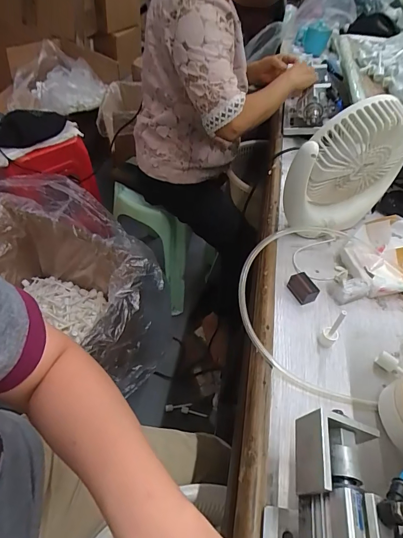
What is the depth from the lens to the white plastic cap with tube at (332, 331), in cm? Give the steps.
Edges: (347, 313), (318, 342)
True size across the view ≈ 4.9 cm
Size in pixels = √((347 − 318)² + (342 − 313)²) = 41 px
Focal length ≈ 350 px
Depth = focal length × true size / size in pixels = 350 × 4.9 / 41 = 41.8 cm
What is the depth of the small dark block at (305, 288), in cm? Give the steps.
Edges: (292, 275), (313, 301)
True size across the view ≈ 4.8 cm
Size in pixels = √((313 − 292)² + (301 − 275)²) = 33 px
Depth = focal length × true size / size in pixels = 350 × 4.8 / 33 = 50.9 cm
